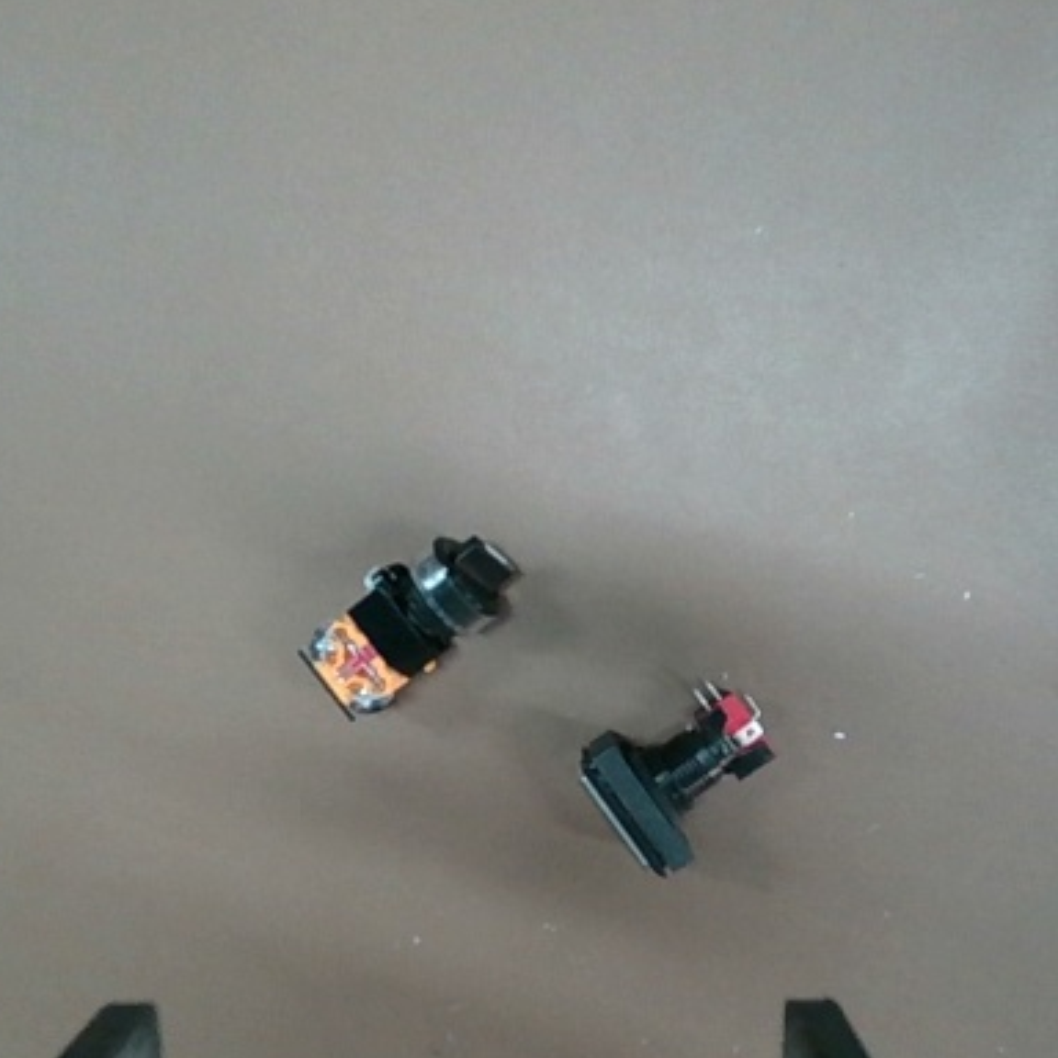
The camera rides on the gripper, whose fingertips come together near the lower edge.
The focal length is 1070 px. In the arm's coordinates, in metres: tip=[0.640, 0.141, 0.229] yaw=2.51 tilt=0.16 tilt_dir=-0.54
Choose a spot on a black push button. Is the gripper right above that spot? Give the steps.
Black push button: pixel (676, 778)
Where the gripper would land: (603, 736)
Gap right in the image ≈ 0.026 m
Gap up in the image ≈ -0.015 m
Image right, in the arm's axes = (cos(yaw), sin(yaw)) = (cos(2.51), sin(2.51)) = (-0.807, 0.590)
Image up, in the arm's axes = (-sin(yaw), cos(yaw)) = (-0.590, -0.807)
Move = gap right × image right + gap up × image up = 0.026 × (-0.807, 0.590) + (-0.015) × (-0.590, -0.807) = (-0.012, 0.027) m
Goal = tip + move = (0.640, 0.141) + (-0.012, 0.027) = (0.628, 0.168) m
Distance to move = √((-0.012)² + 0.027²) = 0.030 m
Lined up (within 0.02 m)? 0.030 ≥ 0.02, so no
